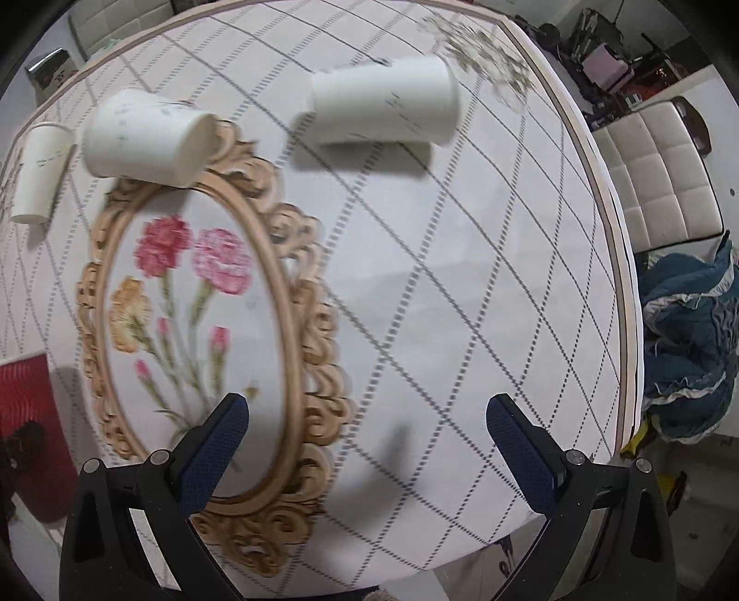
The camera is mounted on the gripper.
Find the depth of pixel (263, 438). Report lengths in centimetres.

16.7 centimetres.

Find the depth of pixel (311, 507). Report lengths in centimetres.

17.0 centimetres.

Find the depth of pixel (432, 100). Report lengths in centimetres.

13.0 centimetres.

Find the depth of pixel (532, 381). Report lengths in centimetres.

20.2 centimetres.

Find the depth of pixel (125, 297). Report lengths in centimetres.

15.1 centimetres.

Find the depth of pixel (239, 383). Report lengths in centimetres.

16.6 centimetres.

